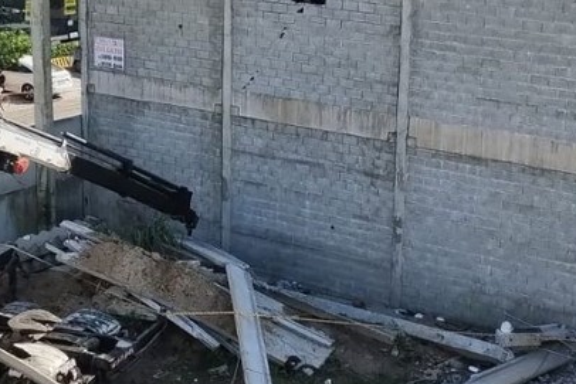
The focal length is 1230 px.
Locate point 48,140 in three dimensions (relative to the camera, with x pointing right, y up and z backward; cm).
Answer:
(-363, 77, -1853)

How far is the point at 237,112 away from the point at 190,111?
0.98m

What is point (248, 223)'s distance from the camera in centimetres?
2059

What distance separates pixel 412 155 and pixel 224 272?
337 centimetres

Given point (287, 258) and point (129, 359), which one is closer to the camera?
point (129, 359)

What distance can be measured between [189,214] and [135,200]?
44.2 inches

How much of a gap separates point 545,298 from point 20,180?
9755 mm

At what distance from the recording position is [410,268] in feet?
62.8

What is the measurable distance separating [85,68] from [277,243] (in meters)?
4.86

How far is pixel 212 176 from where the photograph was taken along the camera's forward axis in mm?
20883

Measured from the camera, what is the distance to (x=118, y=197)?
2218 cm

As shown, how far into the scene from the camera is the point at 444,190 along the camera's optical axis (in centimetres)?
1860

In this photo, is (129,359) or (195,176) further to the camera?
(195,176)

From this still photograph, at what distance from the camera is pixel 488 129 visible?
709 inches

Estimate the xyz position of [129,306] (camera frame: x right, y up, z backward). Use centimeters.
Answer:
(-233, -169, -1808)

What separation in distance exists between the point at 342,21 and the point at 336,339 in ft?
16.0

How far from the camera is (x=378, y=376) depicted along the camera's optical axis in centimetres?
1720

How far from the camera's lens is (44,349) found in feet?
51.4

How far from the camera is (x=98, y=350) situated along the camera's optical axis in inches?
646

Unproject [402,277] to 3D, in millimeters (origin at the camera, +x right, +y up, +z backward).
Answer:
(1750, -1309, -19237)

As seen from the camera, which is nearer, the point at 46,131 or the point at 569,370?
the point at 569,370
